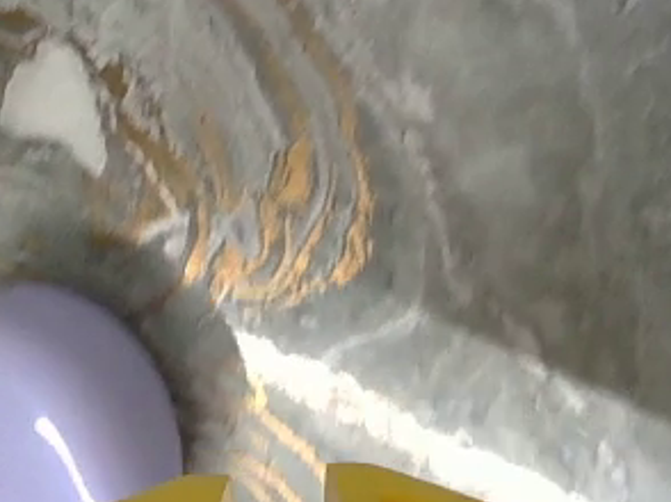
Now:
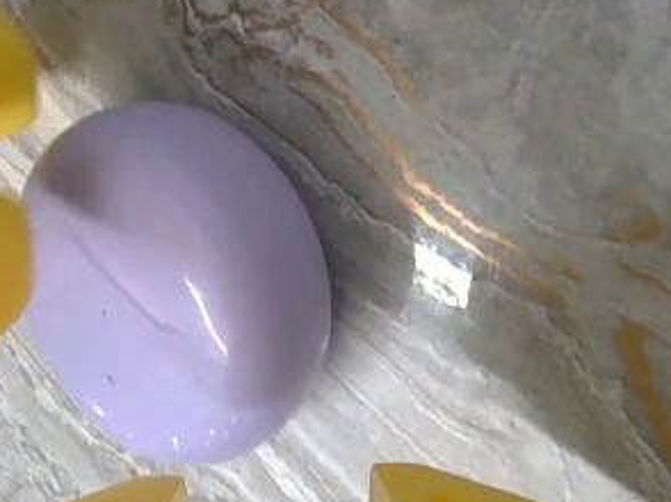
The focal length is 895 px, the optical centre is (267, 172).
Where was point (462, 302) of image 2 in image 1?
out of view
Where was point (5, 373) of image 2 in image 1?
out of view
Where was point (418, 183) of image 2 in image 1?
out of view
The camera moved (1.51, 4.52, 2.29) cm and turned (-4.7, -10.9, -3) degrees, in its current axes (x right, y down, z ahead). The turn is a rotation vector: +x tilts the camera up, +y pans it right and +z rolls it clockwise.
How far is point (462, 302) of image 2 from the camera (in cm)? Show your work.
Match in image 1: out of view, so can't triangulate
Depth ≈ 10.6 cm
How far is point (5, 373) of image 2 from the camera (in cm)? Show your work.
Match in image 1: out of view, so can't triangulate
Depth ≈ 17.4 cm
